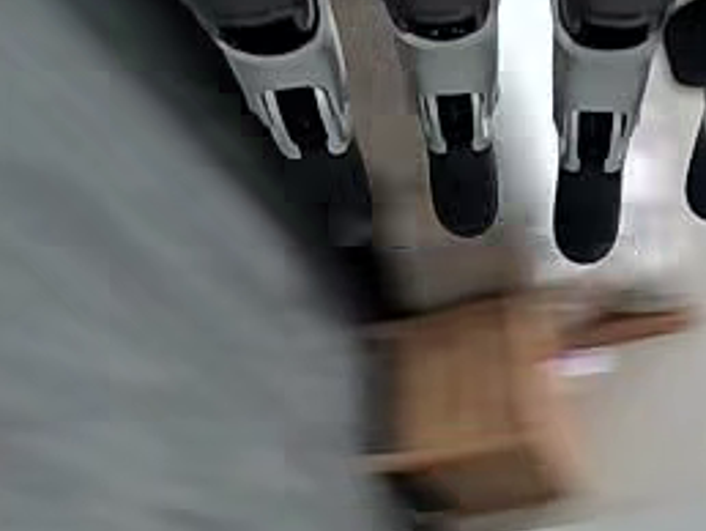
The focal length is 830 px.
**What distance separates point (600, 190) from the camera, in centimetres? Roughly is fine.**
~19 centimetres

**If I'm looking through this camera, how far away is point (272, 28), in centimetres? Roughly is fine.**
~13 centimetres

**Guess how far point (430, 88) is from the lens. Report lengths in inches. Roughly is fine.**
~7 inches

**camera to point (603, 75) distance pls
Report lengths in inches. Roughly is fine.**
~6 inches

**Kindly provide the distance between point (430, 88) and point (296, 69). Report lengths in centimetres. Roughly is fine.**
~4 centimetres

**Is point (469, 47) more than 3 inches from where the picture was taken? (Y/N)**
Y

